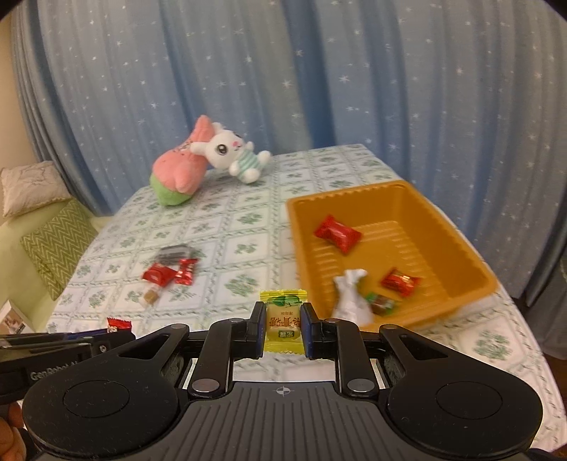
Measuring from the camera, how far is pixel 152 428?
3.9cm

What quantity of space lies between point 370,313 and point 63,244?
135.9cm

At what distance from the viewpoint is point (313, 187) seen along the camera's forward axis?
1.911 feet

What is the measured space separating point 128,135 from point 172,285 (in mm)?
924

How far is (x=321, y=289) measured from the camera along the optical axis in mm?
340

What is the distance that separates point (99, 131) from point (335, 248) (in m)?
1.28

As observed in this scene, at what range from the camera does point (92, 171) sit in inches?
45.21

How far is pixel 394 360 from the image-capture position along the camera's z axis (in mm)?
70

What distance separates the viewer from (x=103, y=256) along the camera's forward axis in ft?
1.72

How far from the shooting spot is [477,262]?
244 mm

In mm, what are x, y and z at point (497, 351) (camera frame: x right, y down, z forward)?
(247, 121, 212)

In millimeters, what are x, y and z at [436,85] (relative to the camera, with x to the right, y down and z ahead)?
(486, -503, 623)

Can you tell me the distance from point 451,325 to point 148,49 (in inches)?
46.87

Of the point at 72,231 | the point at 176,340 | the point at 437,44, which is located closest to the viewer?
the point at 176,340

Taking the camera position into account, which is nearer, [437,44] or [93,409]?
[93,409]

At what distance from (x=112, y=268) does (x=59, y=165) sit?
1195mm

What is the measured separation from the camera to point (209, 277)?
1.349 feet

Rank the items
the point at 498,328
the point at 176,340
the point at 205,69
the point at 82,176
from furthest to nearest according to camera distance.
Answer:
the point at 82,176
the point at 205,69
the point at 498,328
the point at 176,340

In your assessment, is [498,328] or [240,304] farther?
[240,304]

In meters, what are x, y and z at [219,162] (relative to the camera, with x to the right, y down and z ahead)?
(-0.150, -0.200, 0.611)

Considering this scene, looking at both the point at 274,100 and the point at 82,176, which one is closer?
the point at 274,100

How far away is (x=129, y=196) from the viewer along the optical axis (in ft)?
3.99

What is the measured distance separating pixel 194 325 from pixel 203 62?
0.84 metres
